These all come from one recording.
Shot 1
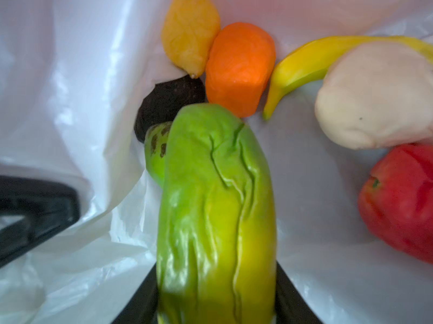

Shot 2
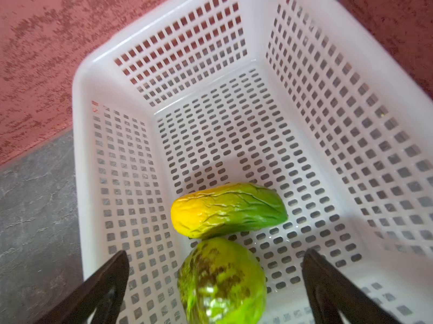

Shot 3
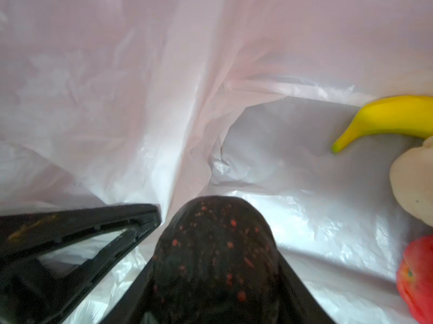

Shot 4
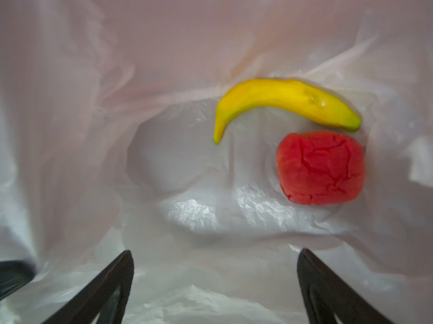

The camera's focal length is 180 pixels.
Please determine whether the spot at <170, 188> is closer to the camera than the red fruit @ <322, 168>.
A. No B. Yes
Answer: A
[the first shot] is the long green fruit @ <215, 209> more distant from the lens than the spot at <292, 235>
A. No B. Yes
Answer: A
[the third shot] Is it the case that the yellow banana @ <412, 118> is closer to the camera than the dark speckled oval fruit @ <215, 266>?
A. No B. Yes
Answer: A
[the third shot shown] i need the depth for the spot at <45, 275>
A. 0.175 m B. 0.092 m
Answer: B
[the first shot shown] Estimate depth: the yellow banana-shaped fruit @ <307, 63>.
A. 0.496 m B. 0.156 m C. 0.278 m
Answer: B
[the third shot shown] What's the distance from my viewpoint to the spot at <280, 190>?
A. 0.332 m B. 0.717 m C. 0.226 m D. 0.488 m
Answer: C
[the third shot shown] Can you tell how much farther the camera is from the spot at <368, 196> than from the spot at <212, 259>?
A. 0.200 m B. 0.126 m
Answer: B
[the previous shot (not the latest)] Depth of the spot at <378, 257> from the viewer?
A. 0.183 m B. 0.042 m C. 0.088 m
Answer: A
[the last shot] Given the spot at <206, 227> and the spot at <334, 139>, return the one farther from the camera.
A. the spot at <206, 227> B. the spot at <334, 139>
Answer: A
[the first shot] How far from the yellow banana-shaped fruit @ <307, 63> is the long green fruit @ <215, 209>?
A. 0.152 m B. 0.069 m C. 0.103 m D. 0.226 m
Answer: A
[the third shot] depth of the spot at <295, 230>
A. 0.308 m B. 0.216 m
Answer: B
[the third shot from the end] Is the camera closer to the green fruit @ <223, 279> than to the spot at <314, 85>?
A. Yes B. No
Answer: A
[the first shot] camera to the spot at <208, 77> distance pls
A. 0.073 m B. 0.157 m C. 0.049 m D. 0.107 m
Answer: B
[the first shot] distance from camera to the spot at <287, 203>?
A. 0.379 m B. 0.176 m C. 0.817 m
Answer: B
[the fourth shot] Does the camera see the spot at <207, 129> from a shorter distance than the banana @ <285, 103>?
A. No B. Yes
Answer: A
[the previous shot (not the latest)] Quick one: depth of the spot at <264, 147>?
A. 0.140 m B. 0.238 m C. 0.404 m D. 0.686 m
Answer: B
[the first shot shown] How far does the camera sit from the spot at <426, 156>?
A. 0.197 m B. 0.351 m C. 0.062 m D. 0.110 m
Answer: D
